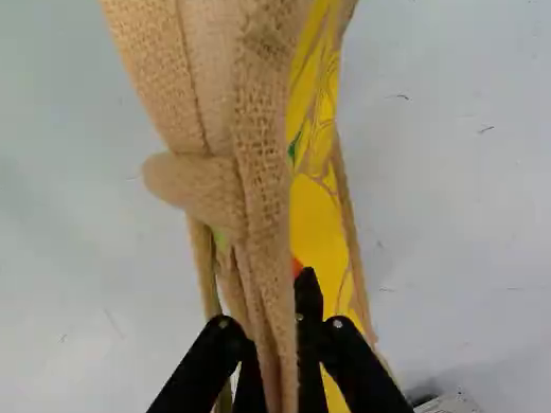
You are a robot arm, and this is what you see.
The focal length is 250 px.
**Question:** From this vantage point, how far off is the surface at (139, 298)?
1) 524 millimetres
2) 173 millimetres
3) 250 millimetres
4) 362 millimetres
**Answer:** 1

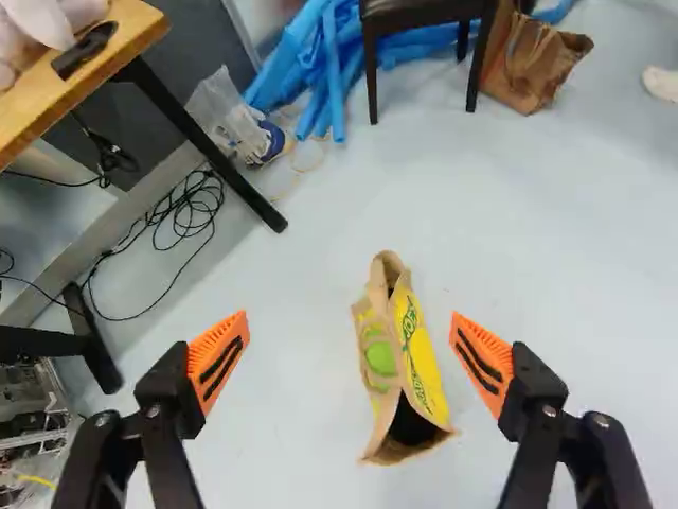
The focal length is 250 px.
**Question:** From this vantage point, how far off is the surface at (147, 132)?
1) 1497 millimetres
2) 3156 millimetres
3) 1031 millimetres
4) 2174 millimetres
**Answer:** 3

